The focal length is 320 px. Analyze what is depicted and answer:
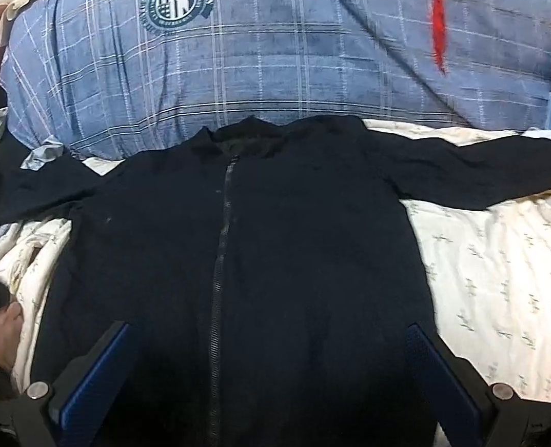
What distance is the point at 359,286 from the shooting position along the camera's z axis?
0.322 m

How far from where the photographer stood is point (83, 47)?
20.49 inches

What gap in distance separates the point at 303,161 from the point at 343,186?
8.4 centimetres

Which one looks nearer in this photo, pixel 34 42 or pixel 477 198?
pixel 477 198

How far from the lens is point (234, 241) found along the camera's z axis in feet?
1.247

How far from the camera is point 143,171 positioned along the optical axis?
51.1cm

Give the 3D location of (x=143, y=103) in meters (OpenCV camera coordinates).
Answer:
(-0.272, -0.251, 0.580)

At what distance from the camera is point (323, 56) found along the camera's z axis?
1.781ft

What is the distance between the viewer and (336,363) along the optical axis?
27.5cm

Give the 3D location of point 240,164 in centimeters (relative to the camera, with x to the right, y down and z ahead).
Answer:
(-5.4, -9.2, 48.9)

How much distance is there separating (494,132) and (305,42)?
0.426 meters

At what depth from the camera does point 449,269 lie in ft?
1.103

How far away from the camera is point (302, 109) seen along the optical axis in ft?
1.923

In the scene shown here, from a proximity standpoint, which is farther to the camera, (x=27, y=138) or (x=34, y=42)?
(x=27, y=138)

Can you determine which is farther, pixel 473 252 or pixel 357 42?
pixel 357 42

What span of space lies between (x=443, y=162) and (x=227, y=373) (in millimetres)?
437

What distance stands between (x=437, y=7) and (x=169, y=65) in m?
0.566

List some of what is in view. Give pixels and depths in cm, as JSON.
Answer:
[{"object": "dark jacket", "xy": [274, 278], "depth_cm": 33.9}]
